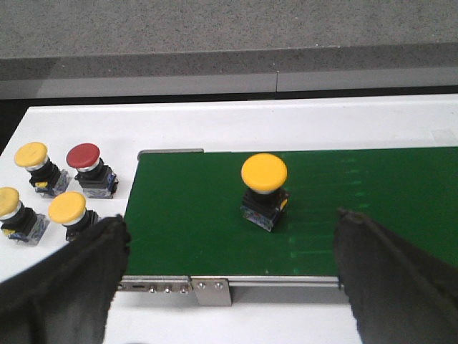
- Turning the photo upside down by spinning it 180 degrees, on which side would the red button at 83,155 appear, right or left?
- Right
- If a robot sorting these two by position mixed up its rule and ordered them right-to-left instead of left-to-right, which comes first, the yellow button at 265,171 or the red button at 83,155?
- The yellow button
